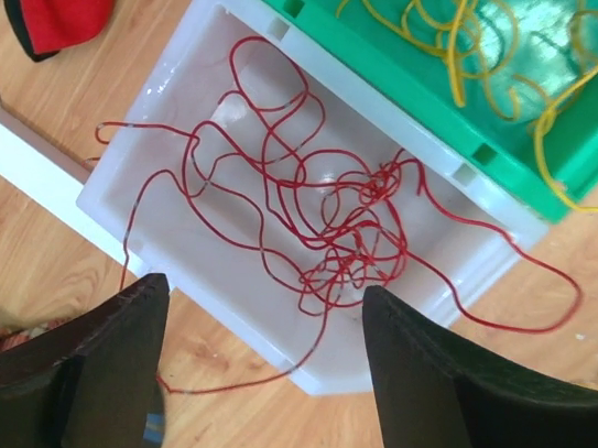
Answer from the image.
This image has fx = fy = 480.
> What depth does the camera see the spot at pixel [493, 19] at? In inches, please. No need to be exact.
9in
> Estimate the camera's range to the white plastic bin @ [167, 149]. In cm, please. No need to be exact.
22cm
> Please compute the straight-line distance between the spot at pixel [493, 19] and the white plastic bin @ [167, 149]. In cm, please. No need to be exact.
17cm
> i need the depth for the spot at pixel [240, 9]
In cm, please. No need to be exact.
18cm
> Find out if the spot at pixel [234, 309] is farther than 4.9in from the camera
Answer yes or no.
Yes
